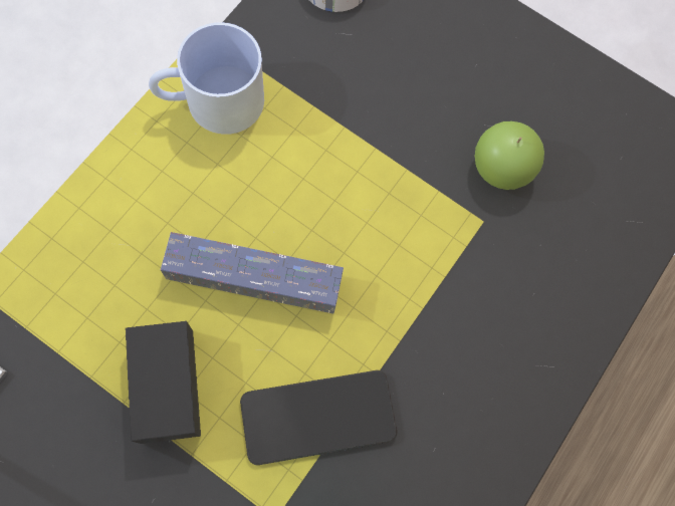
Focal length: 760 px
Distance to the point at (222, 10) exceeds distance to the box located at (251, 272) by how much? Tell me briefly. By about 1001 mm.
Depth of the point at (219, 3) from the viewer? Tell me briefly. Somewhere near 1809 mm.
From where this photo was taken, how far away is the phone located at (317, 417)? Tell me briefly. Close to 794 mm.
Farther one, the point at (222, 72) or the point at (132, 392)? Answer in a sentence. That would be the point at (222, 72).
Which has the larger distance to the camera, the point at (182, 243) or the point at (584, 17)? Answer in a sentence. That would be the point at (584, 17).
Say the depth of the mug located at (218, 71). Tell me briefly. Maybe 908 mm.
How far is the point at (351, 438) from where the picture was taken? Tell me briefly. Around 790 mm.
